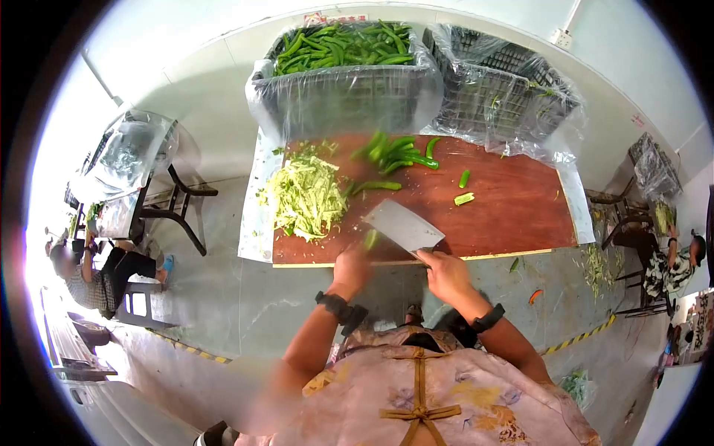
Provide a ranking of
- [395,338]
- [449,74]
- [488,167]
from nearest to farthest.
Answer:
[395,338]
[449,74]
[488,167]

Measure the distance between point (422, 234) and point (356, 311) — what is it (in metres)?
0.222

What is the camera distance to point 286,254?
1.816 ft

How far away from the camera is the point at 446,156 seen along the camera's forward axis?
25.78 inches

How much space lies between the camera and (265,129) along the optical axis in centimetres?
55.7

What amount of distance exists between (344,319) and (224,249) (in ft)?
4.141

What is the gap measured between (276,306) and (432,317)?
2.804 ft

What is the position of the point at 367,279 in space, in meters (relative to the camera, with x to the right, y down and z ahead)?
(-0.055, 0.229, 1.197)

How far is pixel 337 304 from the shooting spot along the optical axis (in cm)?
41.0

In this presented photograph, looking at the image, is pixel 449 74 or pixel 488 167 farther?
pixel 488 167

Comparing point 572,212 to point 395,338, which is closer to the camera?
point 395,338

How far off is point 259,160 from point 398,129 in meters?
0.448

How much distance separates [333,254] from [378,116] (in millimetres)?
401

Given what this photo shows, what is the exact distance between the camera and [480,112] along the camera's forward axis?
1.919ft

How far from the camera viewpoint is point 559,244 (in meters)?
0.602

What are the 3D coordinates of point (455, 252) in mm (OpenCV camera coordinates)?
(200, 43, 564)

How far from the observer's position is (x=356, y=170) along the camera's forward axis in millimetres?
611

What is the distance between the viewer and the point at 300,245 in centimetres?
56.0

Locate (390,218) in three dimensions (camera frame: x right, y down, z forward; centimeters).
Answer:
(3.2, -4.3, 54.6)

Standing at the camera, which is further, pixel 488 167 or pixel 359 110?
pixel 488 167

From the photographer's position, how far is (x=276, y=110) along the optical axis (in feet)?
1.598

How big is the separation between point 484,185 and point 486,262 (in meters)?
0.815

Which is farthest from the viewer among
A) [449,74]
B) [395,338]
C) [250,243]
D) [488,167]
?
[488,167]
